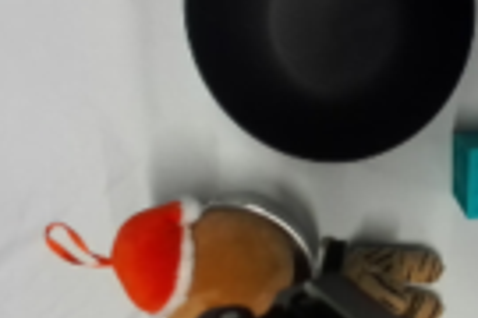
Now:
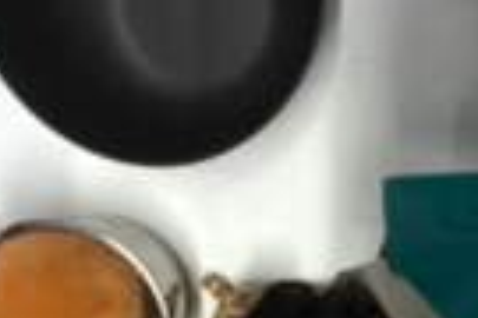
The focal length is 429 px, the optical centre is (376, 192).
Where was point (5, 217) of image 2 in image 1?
[155, 195]
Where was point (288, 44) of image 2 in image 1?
[413, 60]
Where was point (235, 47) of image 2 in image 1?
[364, 59]
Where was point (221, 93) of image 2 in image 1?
[350, 97]
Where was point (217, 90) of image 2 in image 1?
[347, 93]
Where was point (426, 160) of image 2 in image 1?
out of view
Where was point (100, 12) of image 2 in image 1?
[255, 28]
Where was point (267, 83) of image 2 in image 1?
[394, 91]
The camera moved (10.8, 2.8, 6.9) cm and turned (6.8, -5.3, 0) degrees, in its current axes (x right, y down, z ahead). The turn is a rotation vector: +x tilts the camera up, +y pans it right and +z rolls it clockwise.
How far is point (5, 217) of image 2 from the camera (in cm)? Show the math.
In image 1: (155, 195)
Lens distortion: small
Without the rotation = (155, 195) rotated by (-6.8, 5.3, 0) degrees = (202, 245)
Disparity in x = 202 − 5 = 197 px
Pixels from centre = 202 − 376 = -174 px
Depth = (focal length × move right − pixels from centre × move ahead) ÷ disparity = (429 × 10.8 − (-174) × 6.9) ÷ 197 = (4633.2 − (-1200.6)) ÷ 197 = 5833.8 ÷ 197 = 29.6 cm
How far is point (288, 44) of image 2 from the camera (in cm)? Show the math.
In image 1: (413, 60)
Lens distortion: small
Without the rotation = (413, 60) rotated by (-6.8, 5.3, 0) degrees = (452, 113)
Disparity in x = 452 − 288 = 164 px
Pixels from centre = 452 − 376 = 76 px
Depth = (focal length × move right − pixels from centre × move ahead) ÷ disparity = (429 × 10.8 − 76 × 6.9) ÷ 164 = (4633.2 − 524.4) ÷ 164 = 4108.8 ÷ 164 = 25.1 cm
